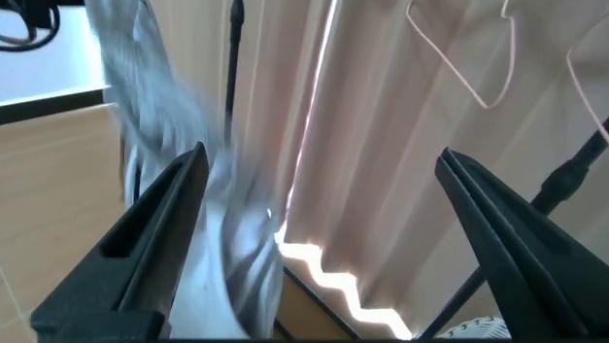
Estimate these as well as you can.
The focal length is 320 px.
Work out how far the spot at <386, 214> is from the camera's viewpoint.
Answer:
Approx. 0.932m.
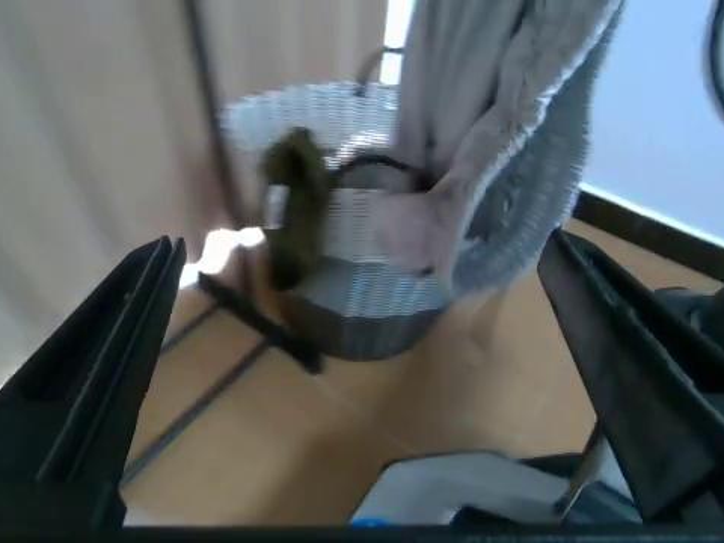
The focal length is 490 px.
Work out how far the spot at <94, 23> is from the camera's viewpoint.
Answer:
Approx. 0.710m.
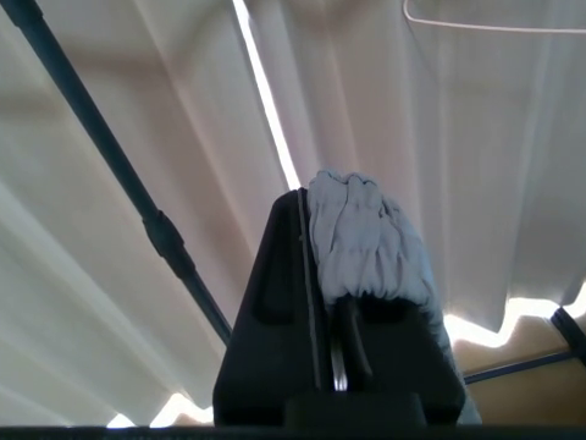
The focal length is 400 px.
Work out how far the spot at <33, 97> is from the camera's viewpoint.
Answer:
Approx. 0.518m.
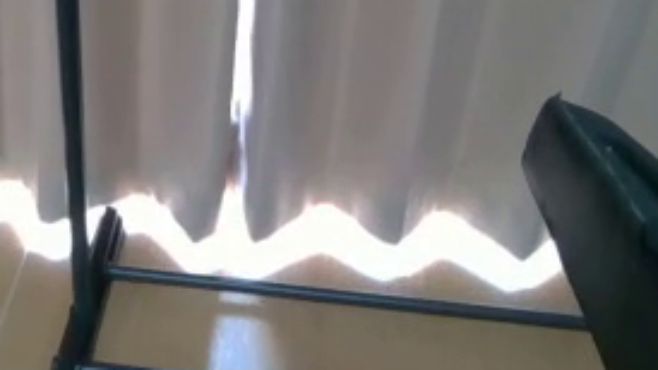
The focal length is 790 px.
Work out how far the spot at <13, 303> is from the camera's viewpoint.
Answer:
Approx. 1.010m.
